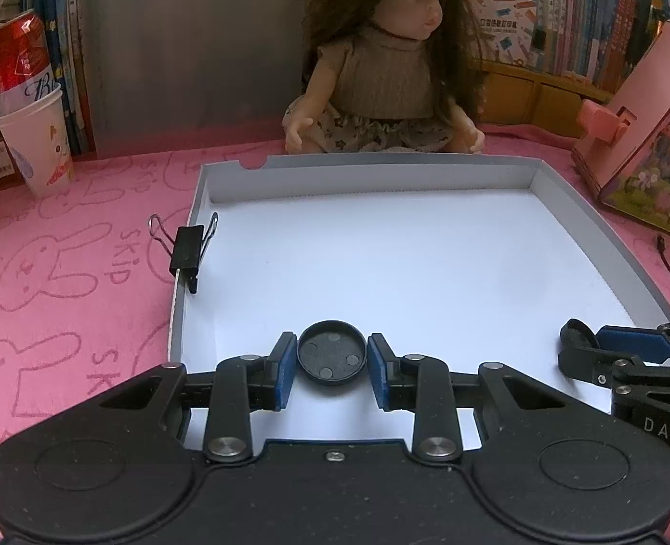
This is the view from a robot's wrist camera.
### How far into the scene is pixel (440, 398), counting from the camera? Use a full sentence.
Relative to the camera, pixel (440, 398) sits at a depth of 80 millimeters.

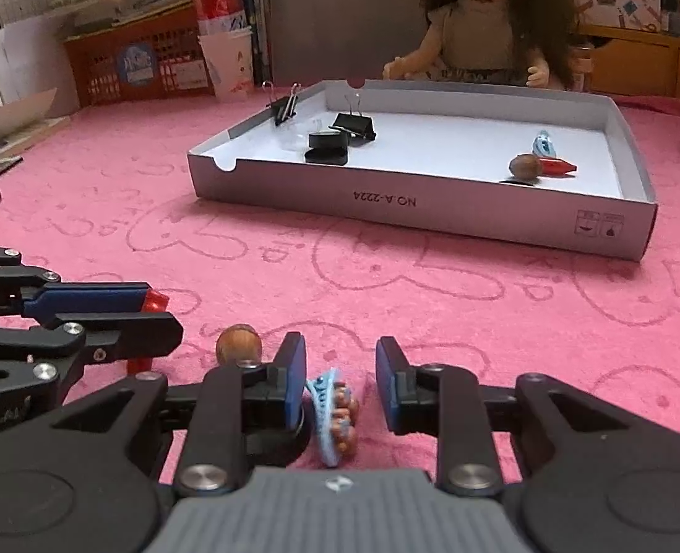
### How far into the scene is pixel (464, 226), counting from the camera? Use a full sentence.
Relative to the camera, pixel (464, 226) sits at a depth of 249 millimeters.

